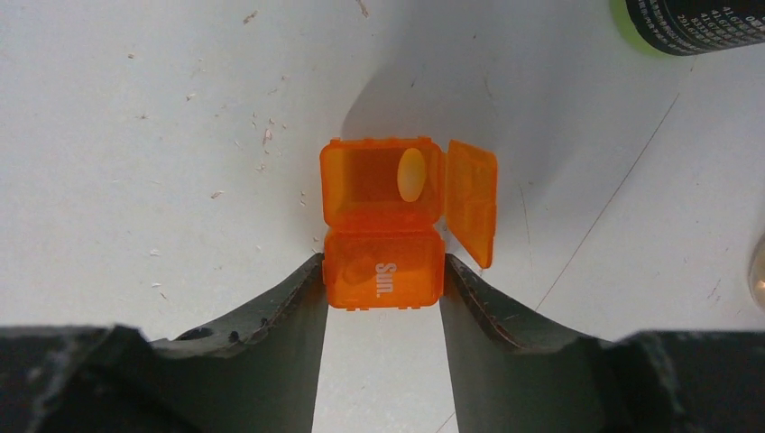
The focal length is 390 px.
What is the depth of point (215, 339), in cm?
7.0
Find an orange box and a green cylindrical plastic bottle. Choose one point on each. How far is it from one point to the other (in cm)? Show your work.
Orange box: at (394, 182), depth ≈ 12.5 cm
Green cylindrical plastic bottle: at (678, 27), depth ≈ 11.5 cm
Difference across the image ≈ 9.6 cm
Depth difference = 12.5 - 11.5 = 1.0 cm
Distance = √(difference across the image² + depth difference²) = √(9.6² + 1.0²) = 9.7 cm
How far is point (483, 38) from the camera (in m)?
0.136
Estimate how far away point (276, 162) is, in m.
0.141
